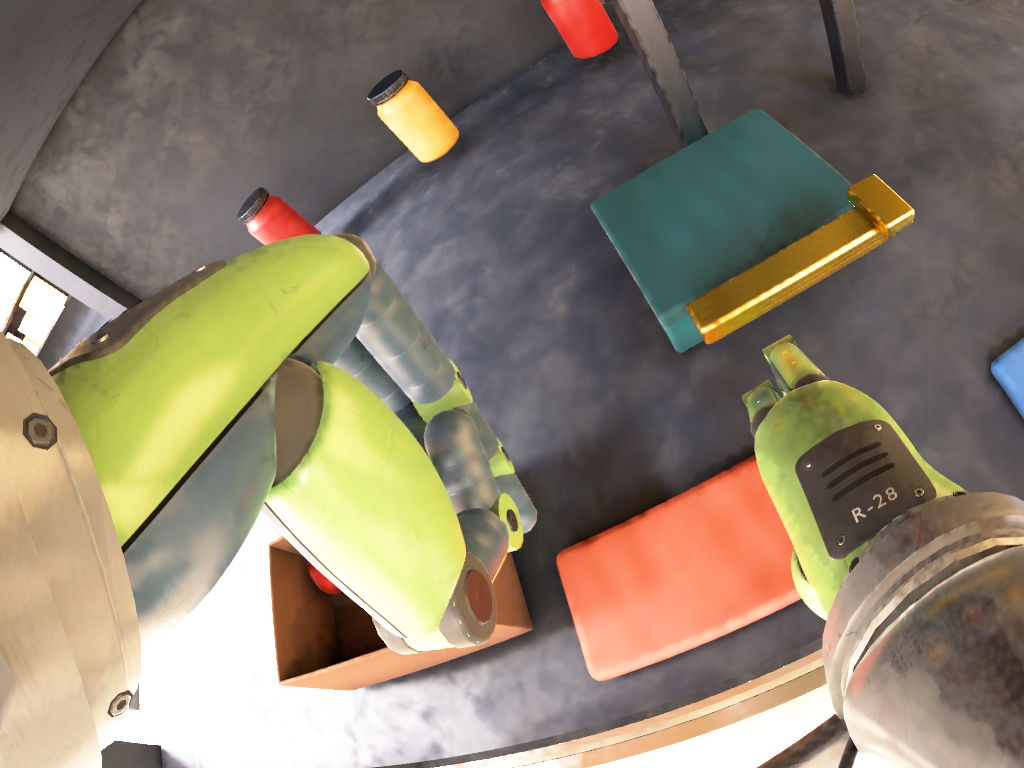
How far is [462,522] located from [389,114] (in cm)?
59.5

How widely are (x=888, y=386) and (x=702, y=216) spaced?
16.4 centimetres

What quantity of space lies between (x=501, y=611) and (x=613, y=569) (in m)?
0.073

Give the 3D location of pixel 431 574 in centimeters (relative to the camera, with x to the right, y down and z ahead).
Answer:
(-1.5, 3.5, 9.2)

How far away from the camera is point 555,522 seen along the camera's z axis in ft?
1.164

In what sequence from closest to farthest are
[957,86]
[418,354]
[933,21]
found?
[418,354]
[957,86]
[933,21]

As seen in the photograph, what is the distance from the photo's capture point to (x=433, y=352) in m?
0.152

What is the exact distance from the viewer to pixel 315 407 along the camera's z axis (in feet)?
0.257

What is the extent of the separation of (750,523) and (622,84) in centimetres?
51.9

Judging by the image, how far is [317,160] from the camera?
29.04 inches

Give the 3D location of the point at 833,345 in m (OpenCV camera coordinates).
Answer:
(0.209, -0.025, 0.301)

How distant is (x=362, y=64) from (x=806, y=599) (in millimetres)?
784

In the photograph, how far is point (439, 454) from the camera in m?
0.143

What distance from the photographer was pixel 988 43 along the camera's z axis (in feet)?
0.986

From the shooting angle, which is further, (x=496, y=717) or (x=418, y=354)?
(x=496, y=717)

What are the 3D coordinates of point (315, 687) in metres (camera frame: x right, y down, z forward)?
(-0.150, 0.232, 0.340)

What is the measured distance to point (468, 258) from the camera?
54.2 centimetres

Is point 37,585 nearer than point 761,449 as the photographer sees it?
Yes

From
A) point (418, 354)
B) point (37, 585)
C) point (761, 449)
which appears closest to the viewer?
point (37, 585)

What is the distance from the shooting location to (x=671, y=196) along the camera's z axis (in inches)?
13.61

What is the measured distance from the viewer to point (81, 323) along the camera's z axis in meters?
3.179

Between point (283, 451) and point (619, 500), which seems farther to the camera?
point (619, 500)

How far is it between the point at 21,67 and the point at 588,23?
60.5 centimetres
